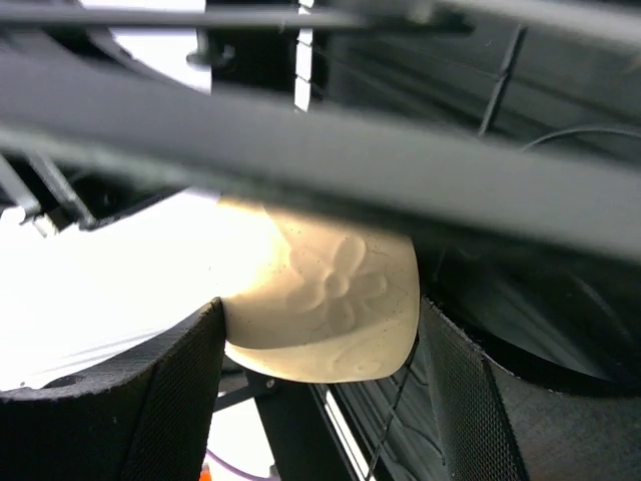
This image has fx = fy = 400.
Compute the depth of point x=521, y=53 in camera coordinates. Use inches. Roughly is fine. Answer in a sentence.
Point x=521, y=53 is at a depth of 5 in.
The bowl near x=331, y=291 vs point x=523, y=448: is the first one nearer the camera?
No
Calculate the distance from point x=371, y=68 to the bowl near x=331, y=291. Use inches. Roughly is fine. Answer in a sentence.
From point x=371, y=68 to the bowl near x=331, y=291 it is 5 in.
What's the depth of point x=191, y=439 in this frame? Use inches. Roughly is fine. Answer in a sentence.
Looking through the camera, point x=191, y=439 is about 4 in away.
Which is closer: point x=371, y=68, point x=152, y=356? Answer in a sentence.
Of point x=371, y=68 and point x=152, y=356, the camera is closer to point x=152, y=356.
